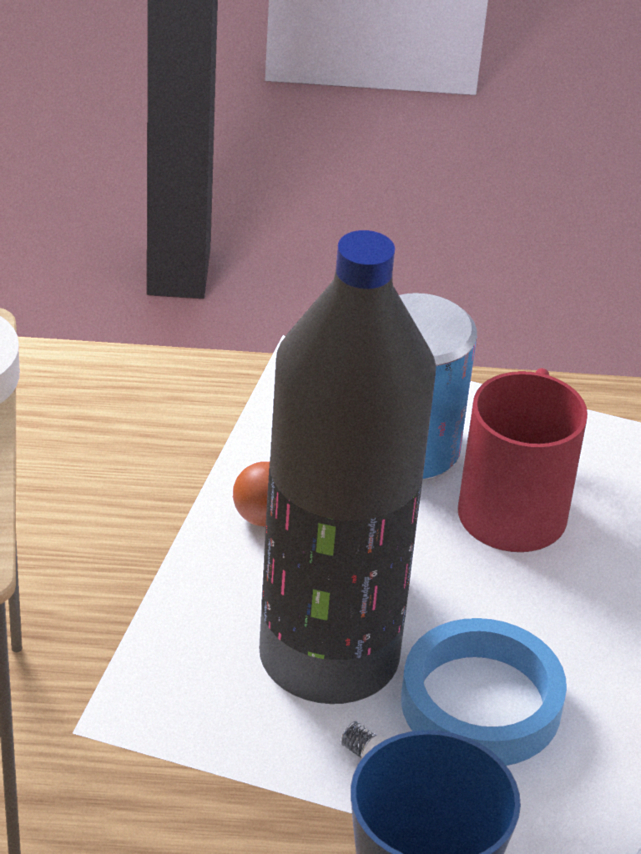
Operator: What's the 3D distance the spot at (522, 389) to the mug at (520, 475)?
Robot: 0.07 m
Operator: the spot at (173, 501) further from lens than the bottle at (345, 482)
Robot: yes
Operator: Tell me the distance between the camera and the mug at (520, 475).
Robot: 1.31 m
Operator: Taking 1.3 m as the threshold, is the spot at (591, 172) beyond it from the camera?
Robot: yes
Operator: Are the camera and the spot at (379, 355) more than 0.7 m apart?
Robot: yes
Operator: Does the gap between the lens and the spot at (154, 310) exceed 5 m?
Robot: no
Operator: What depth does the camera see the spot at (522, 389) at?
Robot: 1.35 m
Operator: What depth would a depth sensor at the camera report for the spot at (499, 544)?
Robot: 1.35 m
